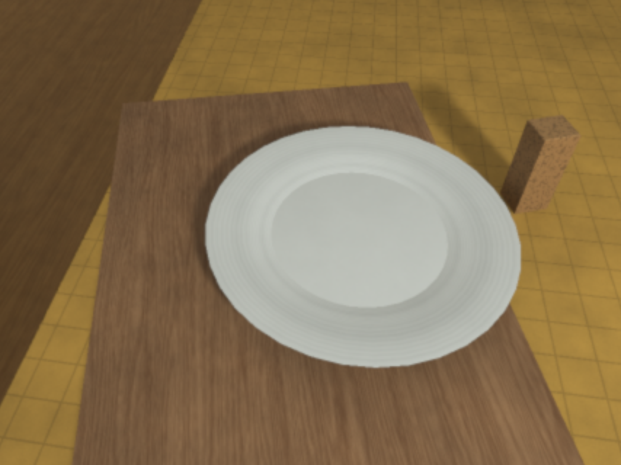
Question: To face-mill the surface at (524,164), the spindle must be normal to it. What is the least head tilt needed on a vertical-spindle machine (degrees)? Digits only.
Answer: 90

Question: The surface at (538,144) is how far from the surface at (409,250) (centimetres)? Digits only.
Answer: 13.0

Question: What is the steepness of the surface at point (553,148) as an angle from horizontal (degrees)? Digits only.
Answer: 90

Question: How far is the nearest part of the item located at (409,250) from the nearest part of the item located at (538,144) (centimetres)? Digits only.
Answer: 1.3

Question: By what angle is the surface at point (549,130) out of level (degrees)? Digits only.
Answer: 1

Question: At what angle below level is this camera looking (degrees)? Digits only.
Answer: 50

